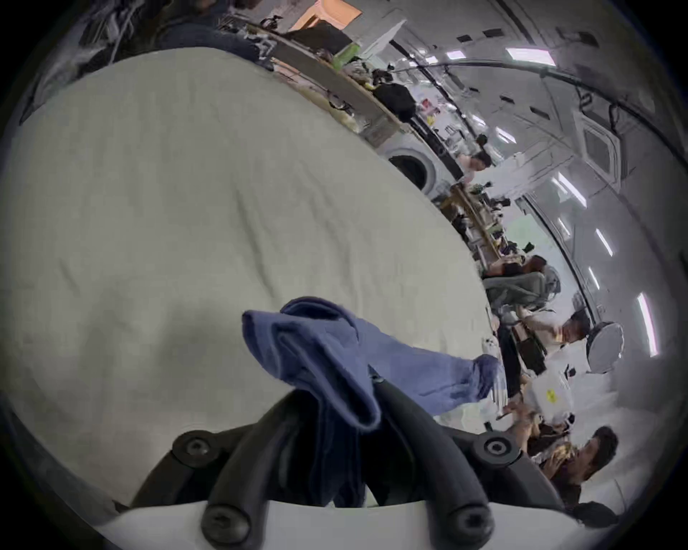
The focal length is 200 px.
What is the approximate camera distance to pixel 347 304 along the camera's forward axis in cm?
26.7

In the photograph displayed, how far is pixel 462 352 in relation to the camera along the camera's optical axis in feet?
1.449

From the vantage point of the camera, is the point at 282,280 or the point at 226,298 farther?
the point at 282,280

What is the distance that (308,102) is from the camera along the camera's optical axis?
1.936ft

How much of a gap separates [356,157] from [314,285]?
0.482 meters

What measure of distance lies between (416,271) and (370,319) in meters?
0.218

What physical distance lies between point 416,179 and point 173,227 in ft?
4.769

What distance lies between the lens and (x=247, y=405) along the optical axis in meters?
0.142

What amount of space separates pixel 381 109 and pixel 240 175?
0.894 meters

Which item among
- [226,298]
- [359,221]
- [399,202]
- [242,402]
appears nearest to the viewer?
[242,402]

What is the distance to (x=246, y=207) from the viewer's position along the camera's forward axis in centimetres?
22.3

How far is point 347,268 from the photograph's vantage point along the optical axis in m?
0.297

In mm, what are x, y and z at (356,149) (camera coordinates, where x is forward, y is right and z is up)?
(594, 40, 418)

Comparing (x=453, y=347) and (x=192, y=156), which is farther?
(x=453, y=347)

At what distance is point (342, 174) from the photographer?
0.428 metres

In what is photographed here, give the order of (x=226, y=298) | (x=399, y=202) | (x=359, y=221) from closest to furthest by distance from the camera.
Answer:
(x=226, y=298)
(x=359, y=221)
(x=399, y=202)

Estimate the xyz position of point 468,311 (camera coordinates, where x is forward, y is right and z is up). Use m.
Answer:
(0.587, 0.408, -0.119)

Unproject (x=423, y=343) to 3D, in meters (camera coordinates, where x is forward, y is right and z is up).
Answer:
(0.347, 0.146, -0.125)

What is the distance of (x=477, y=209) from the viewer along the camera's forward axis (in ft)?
4.410

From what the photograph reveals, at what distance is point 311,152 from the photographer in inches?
15.11

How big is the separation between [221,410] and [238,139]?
1.208 feet

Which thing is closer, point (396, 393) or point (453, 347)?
point (396, 393)

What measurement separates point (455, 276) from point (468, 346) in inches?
9.84
